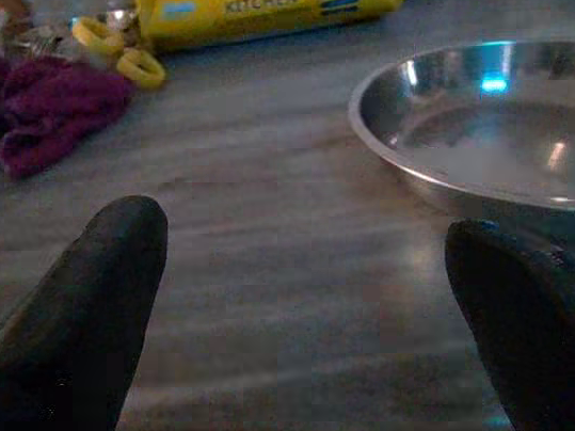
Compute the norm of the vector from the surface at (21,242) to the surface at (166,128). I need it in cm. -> 10.8 cm
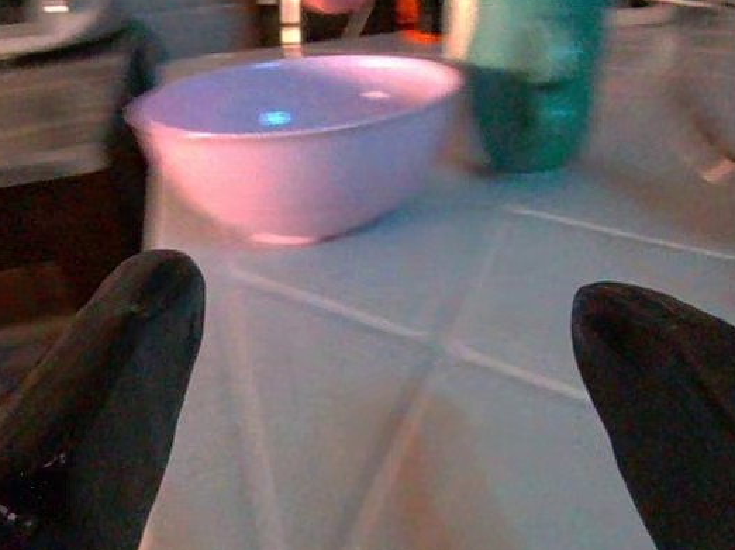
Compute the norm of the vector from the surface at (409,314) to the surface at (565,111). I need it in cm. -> 14.0 cm
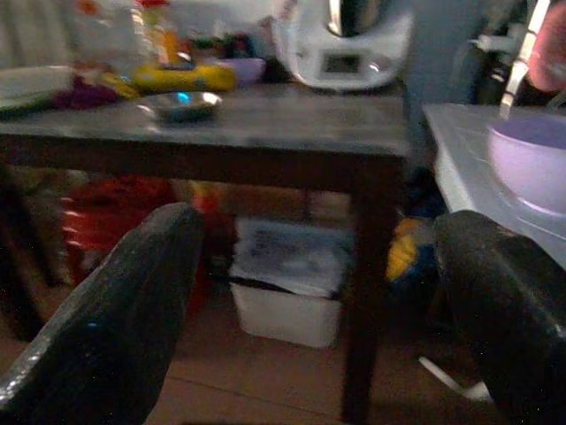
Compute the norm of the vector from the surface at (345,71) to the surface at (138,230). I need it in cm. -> 82.6 cm
